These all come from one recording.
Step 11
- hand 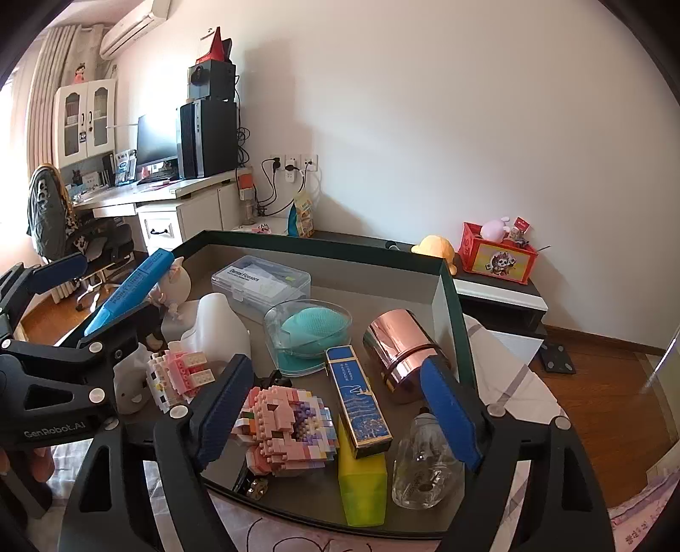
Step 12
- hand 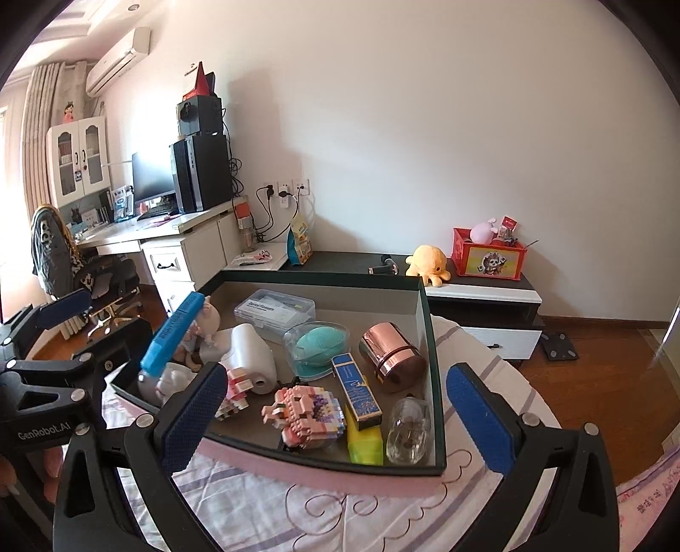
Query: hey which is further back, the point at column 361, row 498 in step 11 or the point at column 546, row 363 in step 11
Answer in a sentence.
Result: Between the point at column 361, row 498 in step 11 and the point at column 546, row 363 in step 11, the one lying at greater depth is the point at column 546, row 363 in step 11.
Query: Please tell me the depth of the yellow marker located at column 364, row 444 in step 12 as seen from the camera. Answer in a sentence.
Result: The distance from the camera to the yellow marker located at column 364, row 444 in step 12 is 16.7cm.
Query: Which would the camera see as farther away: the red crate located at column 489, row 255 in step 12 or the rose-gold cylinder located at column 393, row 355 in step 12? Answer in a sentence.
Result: Looking at the red crate located at column 489, row 255 in step 12 and the rose-gold cylinder located at column 393, row 355 in step 12, the one further back is the red crate.
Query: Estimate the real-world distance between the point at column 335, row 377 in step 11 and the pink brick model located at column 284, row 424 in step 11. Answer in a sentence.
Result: Measured in 3D, the distance from the point at column 335, row 377 in step 11 to the pink brick model located at column 284, row 424 in step 11 is 4.9cm.
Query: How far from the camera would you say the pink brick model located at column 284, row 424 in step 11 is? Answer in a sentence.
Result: The estimated depth of the pink brick model located at column 284, row 424 in step 11 from the camera is 11.4cm.
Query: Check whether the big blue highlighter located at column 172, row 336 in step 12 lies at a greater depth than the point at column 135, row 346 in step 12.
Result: Yep
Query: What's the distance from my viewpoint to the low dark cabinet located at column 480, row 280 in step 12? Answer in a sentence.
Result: Looking through the camera, the low dark cabinet located at column 480, row 280 in step 12 is about 102.3cm away.
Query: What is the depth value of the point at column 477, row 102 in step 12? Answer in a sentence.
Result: The camera sees the point at column 477, row 102 in step 12 at a depth of 85.2cm.
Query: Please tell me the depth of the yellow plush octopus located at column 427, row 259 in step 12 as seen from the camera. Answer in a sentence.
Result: The distance between the lens and the yellow plush octopus located at column 427, row 259 in step 12 is 100.1cm.
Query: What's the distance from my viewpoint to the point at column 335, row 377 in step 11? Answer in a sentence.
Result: The point at column 335, row 377 in step 11 sits 15.5cm from the camera.
